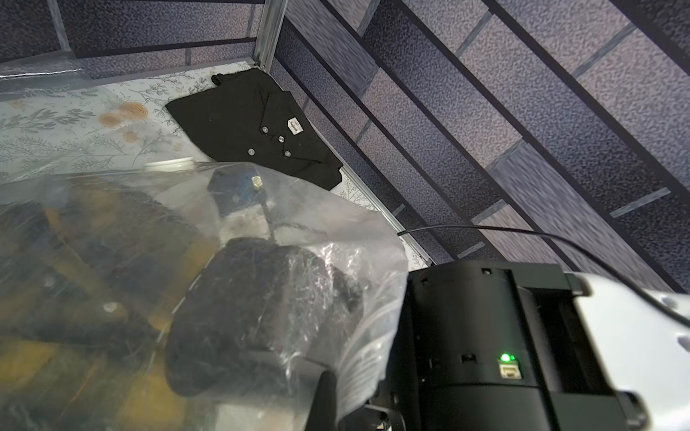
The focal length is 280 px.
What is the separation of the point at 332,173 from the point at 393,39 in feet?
0.856

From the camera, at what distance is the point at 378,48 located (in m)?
0.566

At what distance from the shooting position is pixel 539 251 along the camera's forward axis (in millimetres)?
554

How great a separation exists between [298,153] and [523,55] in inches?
15.84

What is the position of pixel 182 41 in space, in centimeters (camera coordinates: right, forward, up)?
(-32.4, 55.1, 32.3)

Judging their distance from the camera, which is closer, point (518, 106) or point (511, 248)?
point (518, 106)

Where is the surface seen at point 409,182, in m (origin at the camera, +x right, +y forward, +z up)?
(0.145, 0.650, 0.069)

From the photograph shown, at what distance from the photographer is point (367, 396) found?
80 millimetres

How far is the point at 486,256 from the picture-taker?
2.032 feet

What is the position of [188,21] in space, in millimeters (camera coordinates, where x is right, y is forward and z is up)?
(-303, 536, 348)

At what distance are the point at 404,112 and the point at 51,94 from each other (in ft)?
1.938

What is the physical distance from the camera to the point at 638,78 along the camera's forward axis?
0.392m

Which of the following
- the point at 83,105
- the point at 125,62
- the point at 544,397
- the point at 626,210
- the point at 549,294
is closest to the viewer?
the point at 544,397

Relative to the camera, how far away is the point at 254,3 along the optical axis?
623mm

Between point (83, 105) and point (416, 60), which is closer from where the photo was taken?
point (83, 105)

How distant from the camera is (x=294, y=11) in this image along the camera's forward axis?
639 mm

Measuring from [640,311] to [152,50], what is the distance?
0.708 m

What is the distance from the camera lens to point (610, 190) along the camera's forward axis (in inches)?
18.00

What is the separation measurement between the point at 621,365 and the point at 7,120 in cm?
63.5

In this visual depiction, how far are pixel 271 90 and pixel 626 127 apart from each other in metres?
0.601

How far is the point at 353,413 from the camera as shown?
0.238 feet

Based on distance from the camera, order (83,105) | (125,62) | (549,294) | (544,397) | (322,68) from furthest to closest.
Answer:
(322,68) > (125,62) > (83,105) > (549,294) > (544,397)

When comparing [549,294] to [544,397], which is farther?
[549,294]
